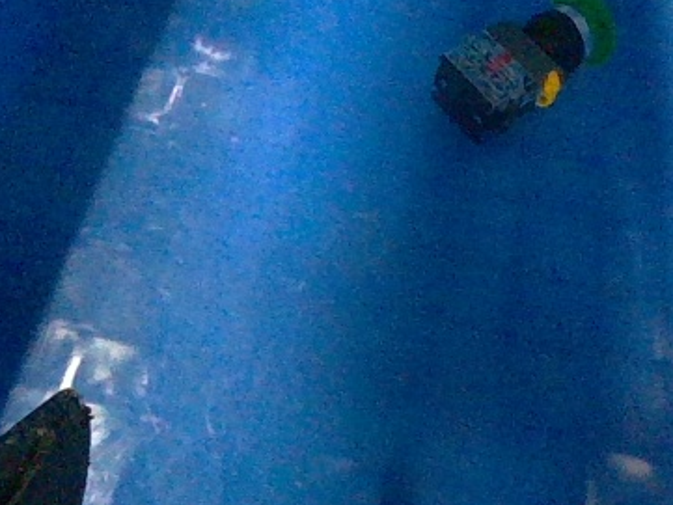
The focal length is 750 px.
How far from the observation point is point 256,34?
0.344m

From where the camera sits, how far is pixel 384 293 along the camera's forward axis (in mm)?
295

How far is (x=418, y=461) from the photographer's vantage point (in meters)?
0.268

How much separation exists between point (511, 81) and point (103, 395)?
0.197 metres

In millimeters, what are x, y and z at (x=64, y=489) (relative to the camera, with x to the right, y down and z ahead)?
(-33, 29, 91)

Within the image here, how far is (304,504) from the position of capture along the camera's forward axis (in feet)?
0.846

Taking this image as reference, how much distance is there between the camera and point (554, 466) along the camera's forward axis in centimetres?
27.2

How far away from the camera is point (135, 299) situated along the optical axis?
0.931 ft

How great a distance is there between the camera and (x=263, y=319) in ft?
0.936

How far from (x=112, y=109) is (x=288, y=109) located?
7.5cm

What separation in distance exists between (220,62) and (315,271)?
0.110 meters

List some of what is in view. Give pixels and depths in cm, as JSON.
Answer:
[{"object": "green button", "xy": [524, 68], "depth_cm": 29.8}]

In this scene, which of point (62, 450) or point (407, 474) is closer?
point (62, 450)

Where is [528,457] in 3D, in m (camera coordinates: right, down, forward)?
(0.070, 0.075, 0.272)

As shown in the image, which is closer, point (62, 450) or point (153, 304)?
point (62, 450)

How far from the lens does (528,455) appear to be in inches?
10.74

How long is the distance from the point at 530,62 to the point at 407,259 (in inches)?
3.69

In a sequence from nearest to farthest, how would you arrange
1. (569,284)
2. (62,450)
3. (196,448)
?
(62,450), (196,448), (569,284)
